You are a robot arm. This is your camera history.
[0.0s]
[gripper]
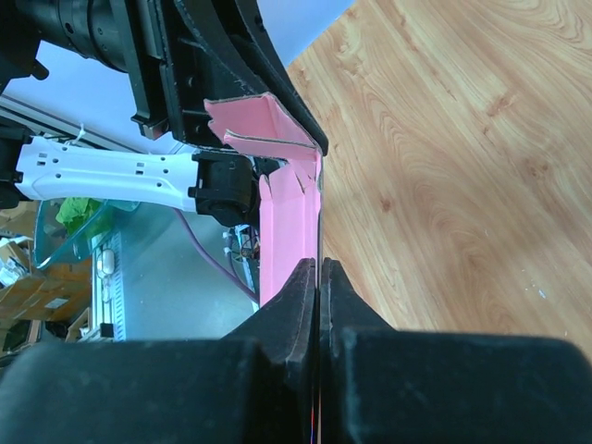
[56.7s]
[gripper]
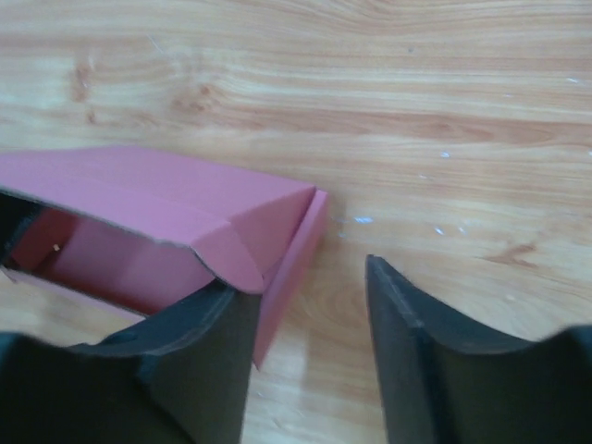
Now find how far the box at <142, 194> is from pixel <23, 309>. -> approx. 15.8 cm
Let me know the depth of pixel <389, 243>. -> approx. 19.6 cm
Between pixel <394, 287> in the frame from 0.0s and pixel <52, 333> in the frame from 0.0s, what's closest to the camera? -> pixel <394, 287> in the frame from 0.0s
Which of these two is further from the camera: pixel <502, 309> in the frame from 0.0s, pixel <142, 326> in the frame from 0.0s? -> pixel <142, 326> in the frame from 0.0s
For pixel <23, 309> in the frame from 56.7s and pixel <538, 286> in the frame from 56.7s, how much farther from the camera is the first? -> approx. 6.3 cm
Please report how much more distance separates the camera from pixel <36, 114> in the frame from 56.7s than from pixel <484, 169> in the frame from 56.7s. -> approx. 7.8 cm
